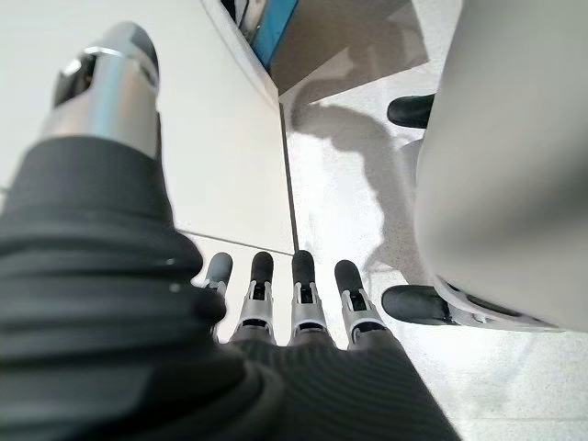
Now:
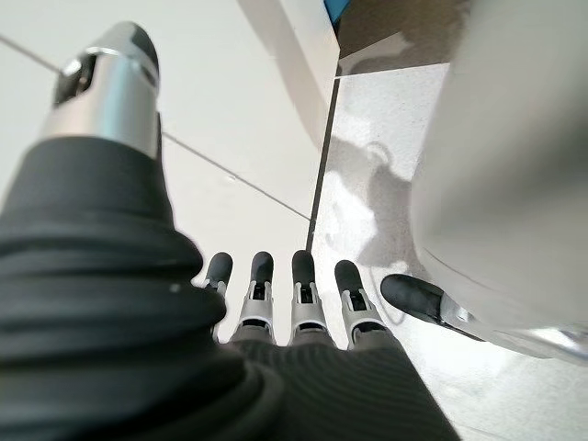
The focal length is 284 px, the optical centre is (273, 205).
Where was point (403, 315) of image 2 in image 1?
[412, 325]
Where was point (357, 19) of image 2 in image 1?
[285, 58]
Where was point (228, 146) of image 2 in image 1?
[201, 207]
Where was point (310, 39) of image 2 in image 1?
[250, 85]
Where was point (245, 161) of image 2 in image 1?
[222, 216]
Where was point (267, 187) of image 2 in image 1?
[249, 236]
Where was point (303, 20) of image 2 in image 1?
[240, 70]
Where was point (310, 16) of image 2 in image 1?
[245, 65]
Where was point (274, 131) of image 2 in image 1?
[241, 179]
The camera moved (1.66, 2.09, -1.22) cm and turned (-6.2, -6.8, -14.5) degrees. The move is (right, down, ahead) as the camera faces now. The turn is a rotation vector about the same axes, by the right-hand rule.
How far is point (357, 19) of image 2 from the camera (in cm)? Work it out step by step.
Same point in image 1: (285, 58)
Lens distortion: small
Corrected for the turn = (285, 58) rotated by (6.2, 6.8, 14.5) degrees = (365, 26)
Disparity in x = 365 - 357 = 8 px, too small to triangulate
Depth: about 66.6 cm
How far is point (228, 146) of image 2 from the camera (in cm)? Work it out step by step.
Same point in image 1: (201, 207)
Lens distortion: small
Corrected for the turn = (201, 207) rotated by (6.2, 6.8, 14.5) degrees = (241, 163)
Disparity in y = 163 - 146 = 17 px
Pixels from centre = 163 - 205 = -42 px
Depth = (focal length * move down - pixels from centre * move ahead) / disparity = (284 * 2.09 - (-42) * (-1.22)) / 17 = (593.56 - 51.24) / 17 = 542.32 / 17 = 31.9 cm
